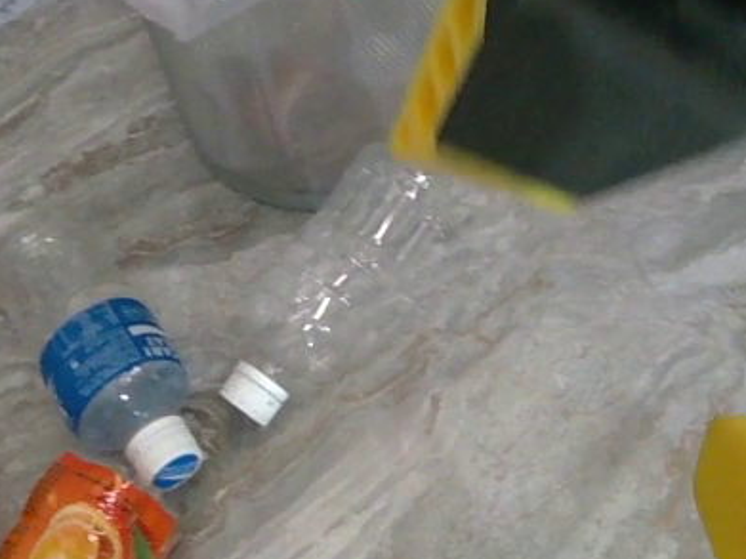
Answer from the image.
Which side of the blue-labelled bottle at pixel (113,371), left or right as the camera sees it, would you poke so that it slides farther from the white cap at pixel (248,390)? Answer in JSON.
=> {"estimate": "right"}
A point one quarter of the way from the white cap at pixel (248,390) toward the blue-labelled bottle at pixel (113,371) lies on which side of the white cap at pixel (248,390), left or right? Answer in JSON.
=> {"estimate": "left"}
